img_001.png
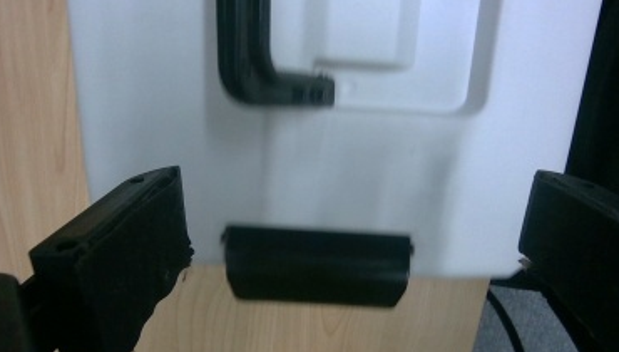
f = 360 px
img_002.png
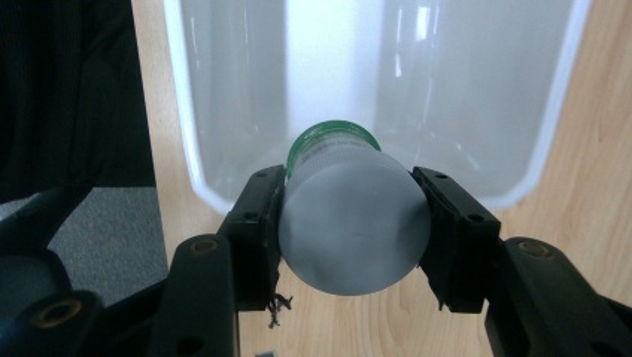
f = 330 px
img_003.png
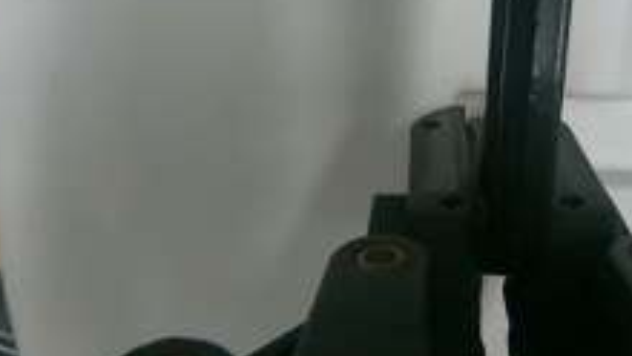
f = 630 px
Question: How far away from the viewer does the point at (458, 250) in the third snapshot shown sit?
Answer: 0.078 meters

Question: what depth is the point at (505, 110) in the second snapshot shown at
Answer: 0.288 meters

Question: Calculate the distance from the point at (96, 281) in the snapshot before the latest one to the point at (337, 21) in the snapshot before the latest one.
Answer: 1.221 meters

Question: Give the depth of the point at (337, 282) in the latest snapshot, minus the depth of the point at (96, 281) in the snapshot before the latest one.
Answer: -1.013 meters

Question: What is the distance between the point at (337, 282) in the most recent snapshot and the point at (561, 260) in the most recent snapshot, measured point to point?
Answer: 0.029 meters

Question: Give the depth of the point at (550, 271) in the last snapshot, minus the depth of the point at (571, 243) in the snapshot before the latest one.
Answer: -0.269 meters

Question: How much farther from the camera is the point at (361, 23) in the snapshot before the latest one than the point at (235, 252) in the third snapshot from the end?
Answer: 0.124 meters

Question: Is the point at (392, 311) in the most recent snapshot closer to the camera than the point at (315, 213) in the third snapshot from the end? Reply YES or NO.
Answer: YES

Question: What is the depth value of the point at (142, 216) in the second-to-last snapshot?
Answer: 1.009 meters

